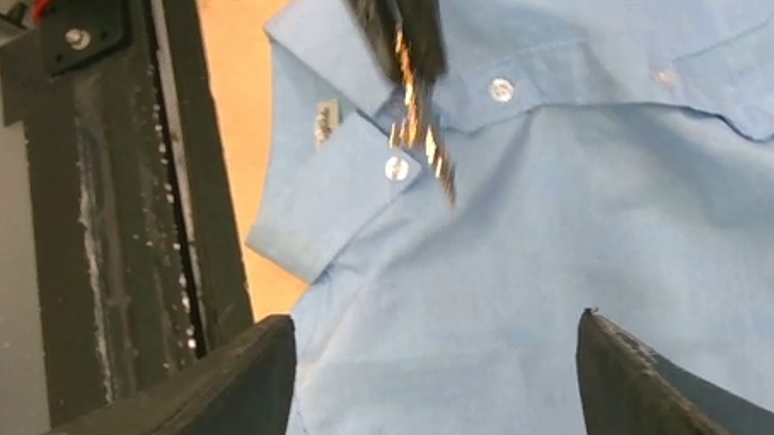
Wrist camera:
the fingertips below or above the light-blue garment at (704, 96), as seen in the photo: below
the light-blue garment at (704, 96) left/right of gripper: right
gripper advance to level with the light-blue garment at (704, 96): 15.0 centimetres
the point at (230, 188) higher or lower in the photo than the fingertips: higher
